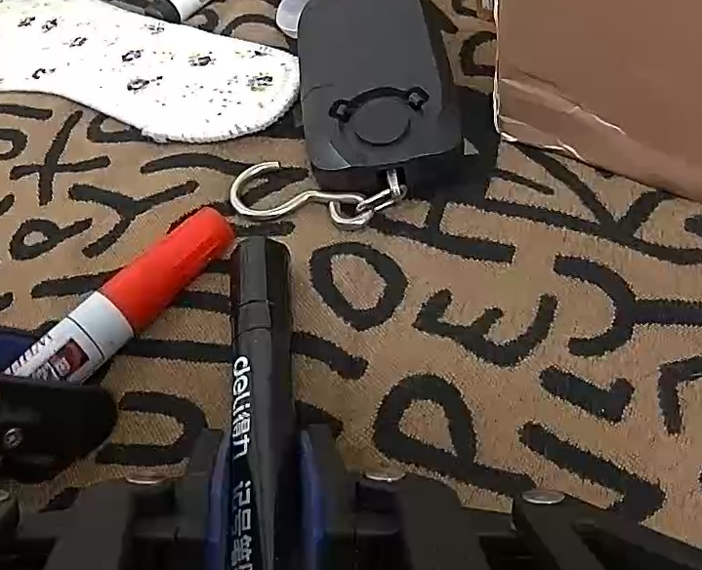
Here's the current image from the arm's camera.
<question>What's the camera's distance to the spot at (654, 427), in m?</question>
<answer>The spot at (654, 427) sits about 0.158 m away.</answer>
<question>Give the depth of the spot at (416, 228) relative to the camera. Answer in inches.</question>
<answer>That's 8.1 in.</answer>
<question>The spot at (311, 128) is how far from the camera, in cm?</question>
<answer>The depth is 21.8 cm.</answer>
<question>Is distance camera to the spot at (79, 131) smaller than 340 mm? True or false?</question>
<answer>True</answer>
